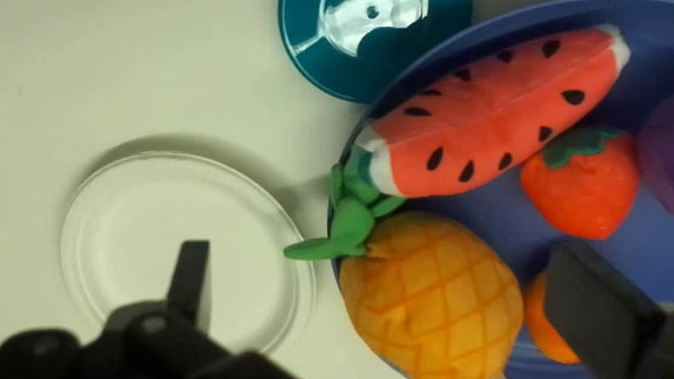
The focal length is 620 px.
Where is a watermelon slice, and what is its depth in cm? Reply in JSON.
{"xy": [500, 109], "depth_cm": 28.0}
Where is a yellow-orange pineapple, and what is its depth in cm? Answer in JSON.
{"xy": [430, 302], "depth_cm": 30.1}
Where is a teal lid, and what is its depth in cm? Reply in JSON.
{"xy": [376, 7], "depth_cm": 32.8}
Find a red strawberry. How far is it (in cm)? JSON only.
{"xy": [582, 183], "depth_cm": 29.2}
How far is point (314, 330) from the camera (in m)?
0.431
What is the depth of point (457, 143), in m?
0.274
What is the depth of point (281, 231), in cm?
39.3
